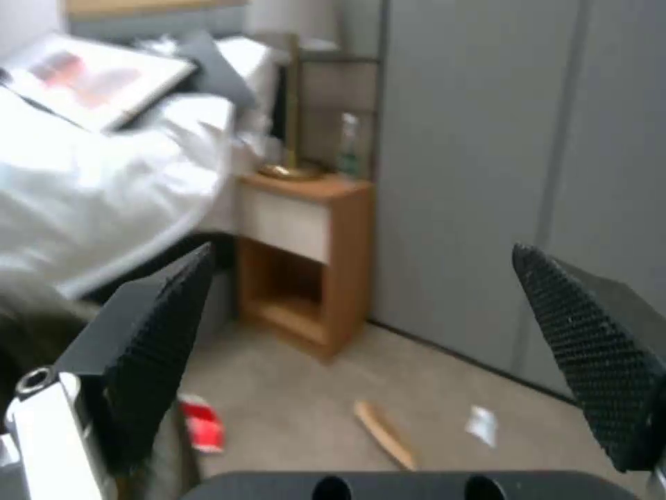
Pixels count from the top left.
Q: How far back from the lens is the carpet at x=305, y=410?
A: Close to 95.2 cm.
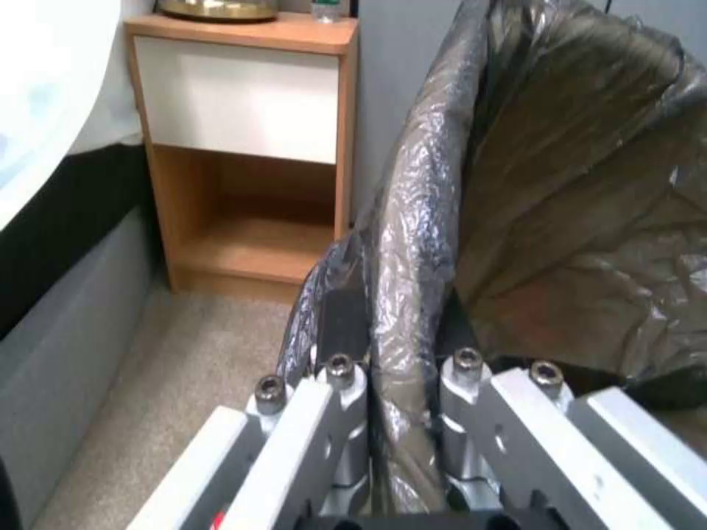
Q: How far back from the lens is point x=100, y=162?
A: Close to 57.8 cm.
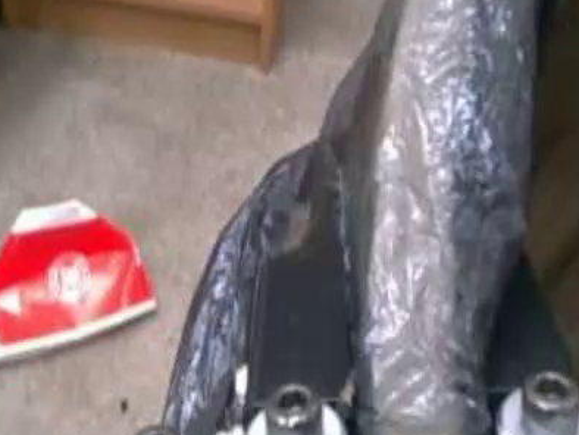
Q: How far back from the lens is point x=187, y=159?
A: Close to 89.1 cm.
